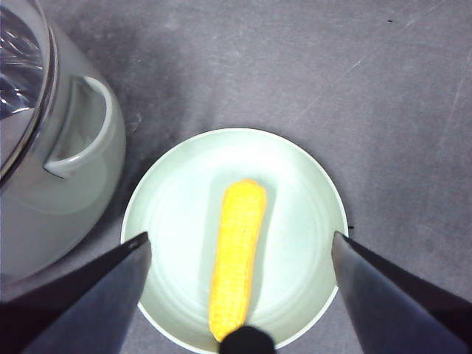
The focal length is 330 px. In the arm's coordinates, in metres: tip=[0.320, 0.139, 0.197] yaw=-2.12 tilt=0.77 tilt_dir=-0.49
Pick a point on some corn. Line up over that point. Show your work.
Corn: pixel (243, 210)
Spot straight below the gripper: (249, 278)
Error right in the picture ≈ -0.005 m
Error up in the picture ≈ 0.054 m
Picture right, in the arm's axes = (cos(yaw), sin(yaw)) = (cos(-2.12), sin(-2.12)) = (-0.522, -0.853)
Picture up, in the arm's axes = (-sin(yaw), cos(yaw)) = (0.853, -0.522)
Move = error right × picture right + error up × picture up = -0.005 × (-0.522, -0.853) + 0.054 × (0.853, -0.522) = (0.049, -0.024) m
Goal = tip + move = (0.320, 0.139) + (0.049, -0.024) = (0.369, 0.115) m
Length of the move = √(0.049² + (-0.024)²) = 0.055 m
Lined up to begin with (within 0.02 m)? 0.055 ≥ 0.02, so no
